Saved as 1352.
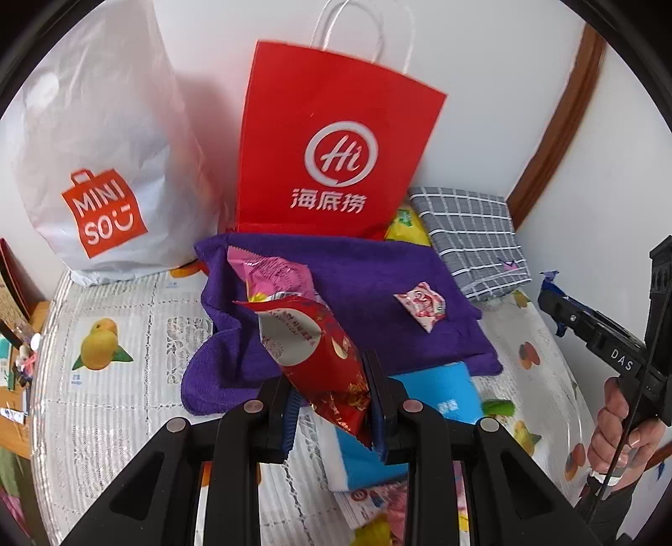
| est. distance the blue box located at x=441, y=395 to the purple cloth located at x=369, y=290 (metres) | 0.178 |
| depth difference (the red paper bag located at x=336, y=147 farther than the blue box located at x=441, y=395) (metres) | 0.049 |
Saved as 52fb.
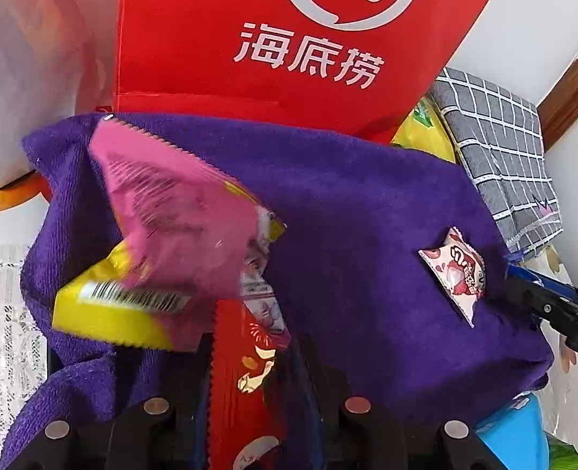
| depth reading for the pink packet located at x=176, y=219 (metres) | 0.107 |
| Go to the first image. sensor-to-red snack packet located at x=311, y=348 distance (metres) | 0.076 |
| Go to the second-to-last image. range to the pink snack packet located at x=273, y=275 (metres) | 0.240 |
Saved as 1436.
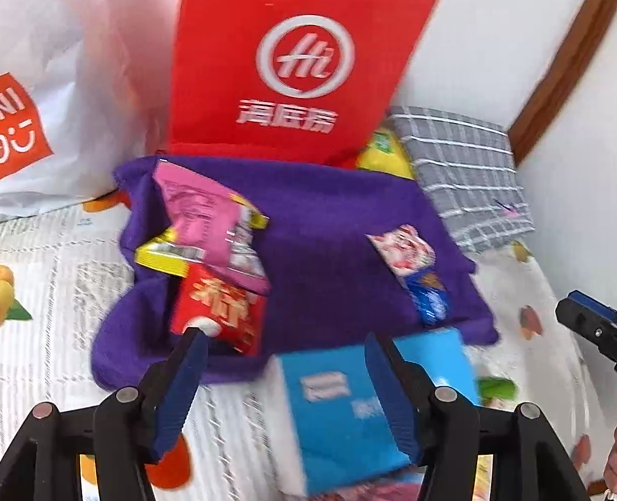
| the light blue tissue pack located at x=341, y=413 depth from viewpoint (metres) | 0.157 |
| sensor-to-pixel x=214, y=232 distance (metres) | 0.207 |
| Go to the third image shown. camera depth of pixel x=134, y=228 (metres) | 0.213 |
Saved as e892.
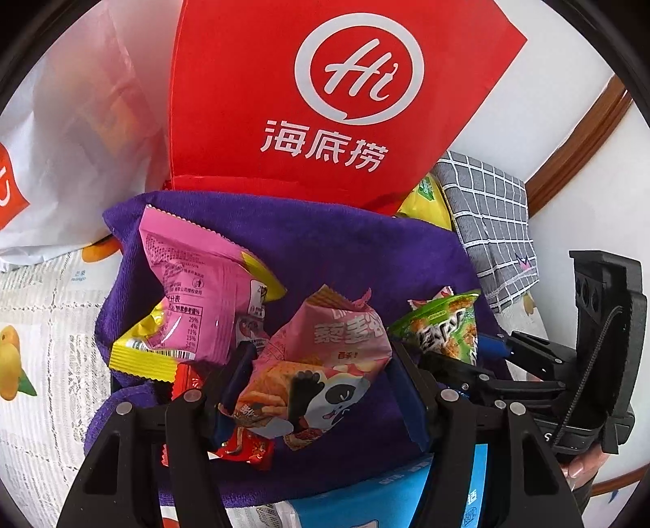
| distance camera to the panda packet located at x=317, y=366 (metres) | 0.090 |
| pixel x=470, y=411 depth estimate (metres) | 0.062 |
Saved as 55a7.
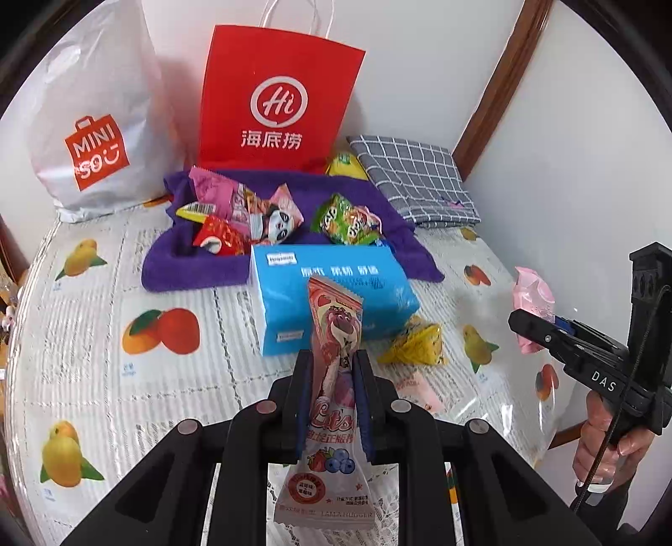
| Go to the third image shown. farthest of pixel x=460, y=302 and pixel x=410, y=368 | pixel x=460, y=302 |
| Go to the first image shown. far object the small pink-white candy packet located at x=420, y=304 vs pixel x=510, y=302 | pixel x=510, y=302 |
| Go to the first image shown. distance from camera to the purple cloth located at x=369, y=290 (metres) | 0.347 |
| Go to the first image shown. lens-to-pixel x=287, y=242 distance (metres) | 0.328 |
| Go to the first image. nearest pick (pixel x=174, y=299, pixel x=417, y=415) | pixel x=417, y=415 |
